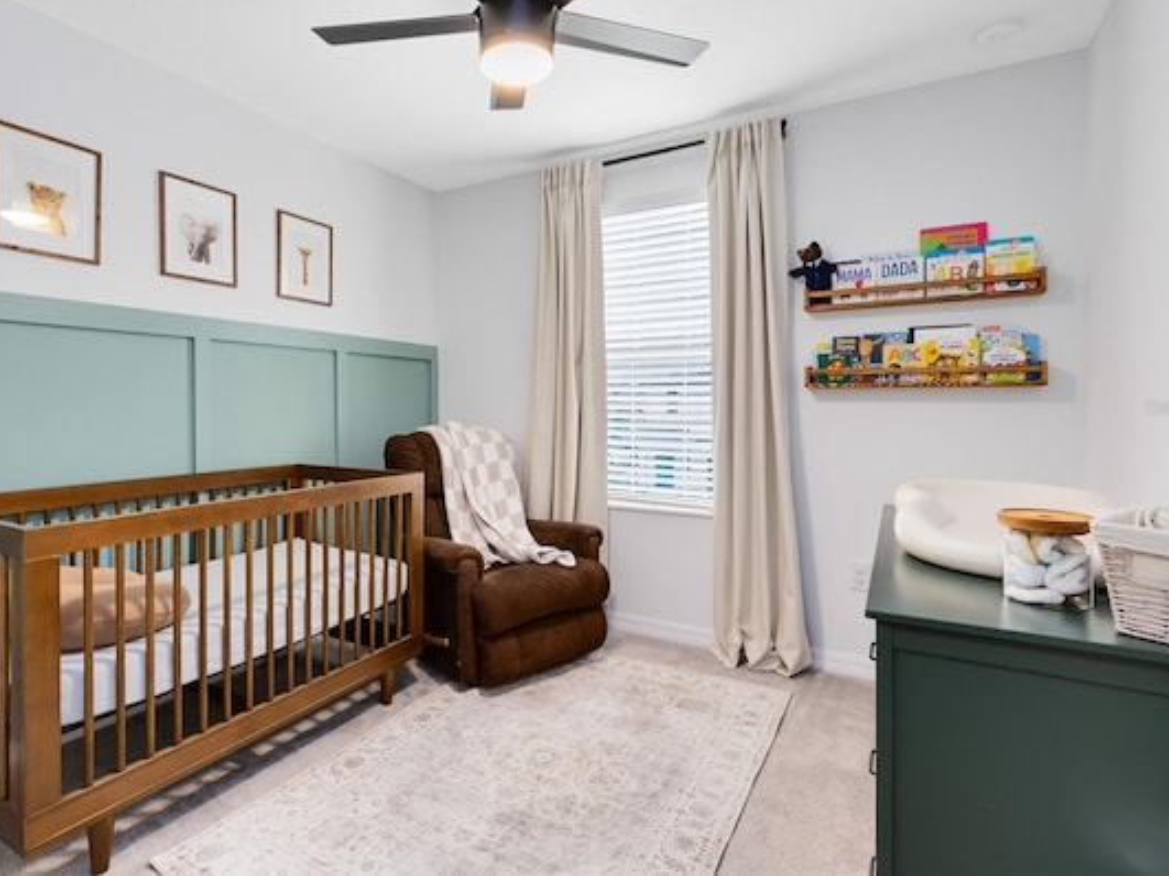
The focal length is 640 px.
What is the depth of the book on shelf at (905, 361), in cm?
263.1
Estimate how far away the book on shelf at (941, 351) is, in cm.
254.9
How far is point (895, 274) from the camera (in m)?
2.650
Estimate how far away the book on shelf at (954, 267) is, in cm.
253.7
